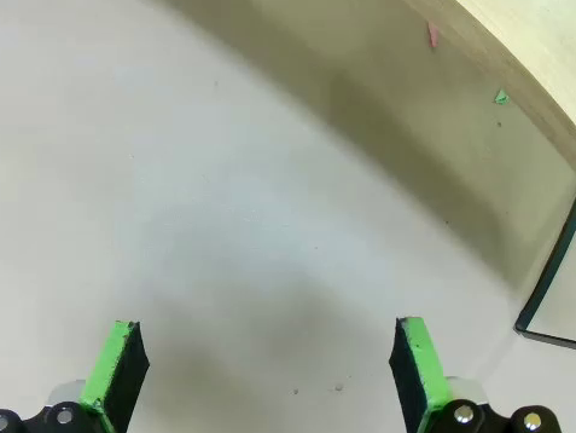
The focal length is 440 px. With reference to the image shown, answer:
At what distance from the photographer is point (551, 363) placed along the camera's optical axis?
28.4 cm

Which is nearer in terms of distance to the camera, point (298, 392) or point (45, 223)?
point (45, 223)

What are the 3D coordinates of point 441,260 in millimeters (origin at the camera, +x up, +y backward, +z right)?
(-28, -269, 99)

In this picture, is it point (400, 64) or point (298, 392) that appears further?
point (400, 64)

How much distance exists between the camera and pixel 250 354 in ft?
0.795

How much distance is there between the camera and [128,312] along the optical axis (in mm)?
231

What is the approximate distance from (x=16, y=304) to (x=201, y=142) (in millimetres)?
146

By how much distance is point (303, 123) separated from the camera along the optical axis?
0.257 m

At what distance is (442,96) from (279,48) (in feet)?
0.375

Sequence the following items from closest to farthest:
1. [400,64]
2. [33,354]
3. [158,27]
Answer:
[33,354] < [158,27] < [400,64]

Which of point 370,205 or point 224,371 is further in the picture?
point 370,205

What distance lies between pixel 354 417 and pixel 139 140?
0.695 ft

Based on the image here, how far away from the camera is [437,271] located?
268 mm

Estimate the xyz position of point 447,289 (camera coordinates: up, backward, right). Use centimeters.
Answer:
(-4.7, -26.9, 10.4)

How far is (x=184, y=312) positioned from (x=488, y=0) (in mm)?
210

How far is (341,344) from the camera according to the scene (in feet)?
0.830

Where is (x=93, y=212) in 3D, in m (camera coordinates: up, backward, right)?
(0.002, -0.230, -0.109)

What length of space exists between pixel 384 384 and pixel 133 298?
0.161 meters

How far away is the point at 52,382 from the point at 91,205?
109mm

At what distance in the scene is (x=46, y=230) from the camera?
0.224 m

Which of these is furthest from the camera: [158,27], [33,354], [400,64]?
[400,64]

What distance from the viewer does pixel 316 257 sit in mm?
253

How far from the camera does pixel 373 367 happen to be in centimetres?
25.6
